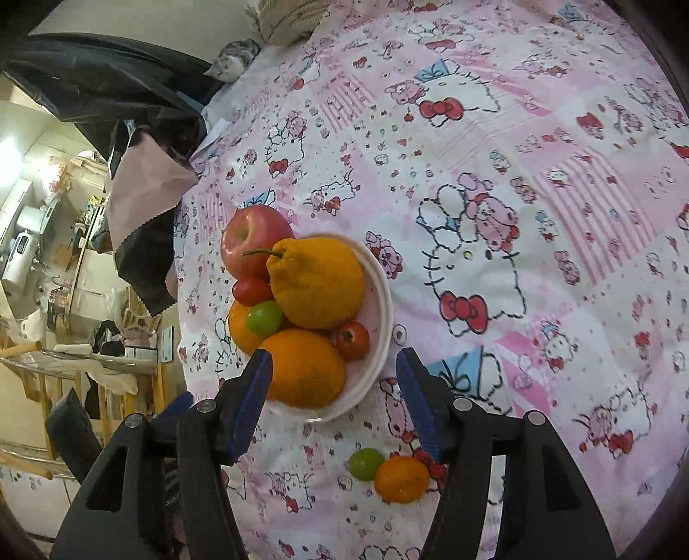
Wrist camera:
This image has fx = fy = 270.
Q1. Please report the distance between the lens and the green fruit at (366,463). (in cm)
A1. Roughly 19.1 cm.

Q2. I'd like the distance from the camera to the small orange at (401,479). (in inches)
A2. That's 6.2 in.

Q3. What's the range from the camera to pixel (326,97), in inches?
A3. 14.3 in.

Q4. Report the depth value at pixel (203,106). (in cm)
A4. Estimated at 94.6 cm.

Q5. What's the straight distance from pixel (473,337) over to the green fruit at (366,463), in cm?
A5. Approximately 13.9 cm.

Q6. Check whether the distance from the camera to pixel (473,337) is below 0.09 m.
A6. Nope.

